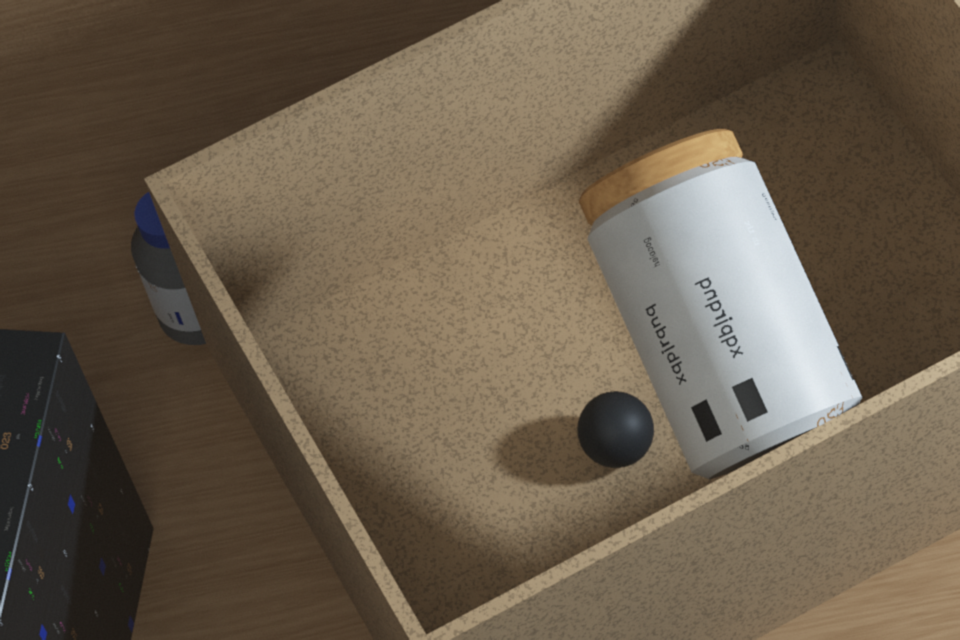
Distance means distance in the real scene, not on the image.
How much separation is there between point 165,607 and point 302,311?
0.18 meters

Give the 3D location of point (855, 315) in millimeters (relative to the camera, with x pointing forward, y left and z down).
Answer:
(1629, -199, -2)

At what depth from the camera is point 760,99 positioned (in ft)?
5.60

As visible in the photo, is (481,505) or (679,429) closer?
(679,429)

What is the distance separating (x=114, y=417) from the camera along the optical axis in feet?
5.42

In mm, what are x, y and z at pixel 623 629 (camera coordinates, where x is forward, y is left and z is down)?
(1457, -68, 147)

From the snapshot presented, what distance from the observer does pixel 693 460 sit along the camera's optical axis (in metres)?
1.43

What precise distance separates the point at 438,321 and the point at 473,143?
0.332 ft

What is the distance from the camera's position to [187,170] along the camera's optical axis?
152.1cm

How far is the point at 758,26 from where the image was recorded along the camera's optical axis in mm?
1672

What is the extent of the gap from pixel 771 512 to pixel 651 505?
0.16 metres

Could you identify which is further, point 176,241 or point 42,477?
point 176,241

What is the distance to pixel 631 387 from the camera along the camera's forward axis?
162.2 centimetres

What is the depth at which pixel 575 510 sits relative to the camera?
1.59 metres

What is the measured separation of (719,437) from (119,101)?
50.4 cm

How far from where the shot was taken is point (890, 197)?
1.66 metres

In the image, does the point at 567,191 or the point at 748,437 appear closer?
the point at 748,437
